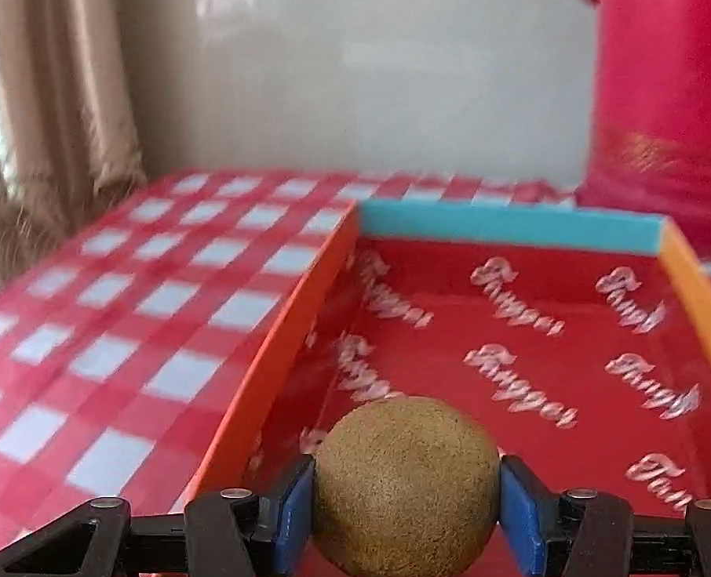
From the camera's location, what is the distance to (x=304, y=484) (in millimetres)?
125

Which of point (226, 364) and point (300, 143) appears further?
point (300, 143)

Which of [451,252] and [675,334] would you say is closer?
[675,334]

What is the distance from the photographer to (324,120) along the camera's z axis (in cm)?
54.2

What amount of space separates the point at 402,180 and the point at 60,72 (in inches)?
14.15

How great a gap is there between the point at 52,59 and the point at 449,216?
0.447 meters

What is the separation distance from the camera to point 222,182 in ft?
1.701

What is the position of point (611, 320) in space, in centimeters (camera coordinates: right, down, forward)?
(13.3, 1.5, 28.4)

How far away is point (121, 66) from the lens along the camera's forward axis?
53.3cm

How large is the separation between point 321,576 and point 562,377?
0.141 meters

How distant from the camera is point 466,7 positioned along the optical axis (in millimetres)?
453

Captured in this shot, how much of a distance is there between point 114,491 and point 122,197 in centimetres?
43.1

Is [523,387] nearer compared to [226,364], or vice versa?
[523,387]

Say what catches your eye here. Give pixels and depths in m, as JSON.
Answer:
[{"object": "tall red thermos", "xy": [684, 20], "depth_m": 0.278}, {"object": "round brown kiwi", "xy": [407, 491], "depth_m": 0.123}, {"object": "open red box", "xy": [535, 334], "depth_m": 0.279}]

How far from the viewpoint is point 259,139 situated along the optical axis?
572mm

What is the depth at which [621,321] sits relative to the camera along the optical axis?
0.282 meters

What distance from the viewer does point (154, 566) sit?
0.296 feet

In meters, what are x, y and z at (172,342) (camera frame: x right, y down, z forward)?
(-0.097, 0.027, 0.299)
